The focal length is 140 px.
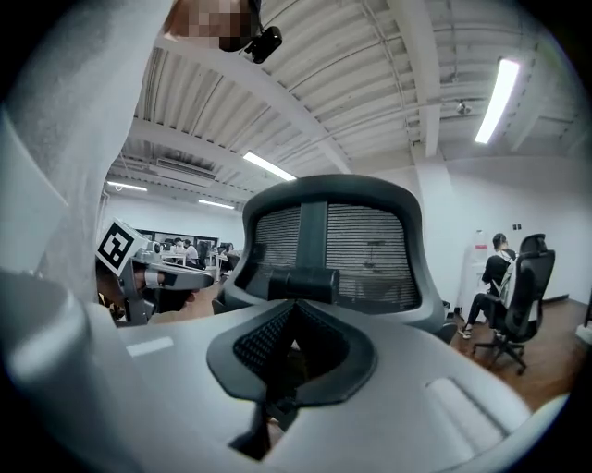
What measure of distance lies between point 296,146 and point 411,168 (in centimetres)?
216.4

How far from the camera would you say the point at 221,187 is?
12.481 feet

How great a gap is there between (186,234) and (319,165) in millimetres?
4651

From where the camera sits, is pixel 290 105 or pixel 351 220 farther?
pixel 290 105

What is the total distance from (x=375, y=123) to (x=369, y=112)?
0.241 meters

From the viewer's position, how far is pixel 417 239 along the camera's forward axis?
0.147 metres

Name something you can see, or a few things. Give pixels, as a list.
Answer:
- mesh backrest (334, 242)

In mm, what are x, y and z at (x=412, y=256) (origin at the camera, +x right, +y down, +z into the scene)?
(146, 30, 147)

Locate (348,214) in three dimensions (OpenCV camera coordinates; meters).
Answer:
(0.060, -0.021, 0.158)

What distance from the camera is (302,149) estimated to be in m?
2.054

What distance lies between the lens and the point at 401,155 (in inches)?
81.75

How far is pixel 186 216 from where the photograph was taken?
156.60 inches

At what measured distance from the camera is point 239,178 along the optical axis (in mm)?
3569

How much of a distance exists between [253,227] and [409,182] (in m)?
2.942

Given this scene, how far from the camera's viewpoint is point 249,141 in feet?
7.143

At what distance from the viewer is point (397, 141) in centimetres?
190.4

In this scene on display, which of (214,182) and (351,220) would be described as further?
(214,182)

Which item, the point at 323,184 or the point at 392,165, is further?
the point at 392,165
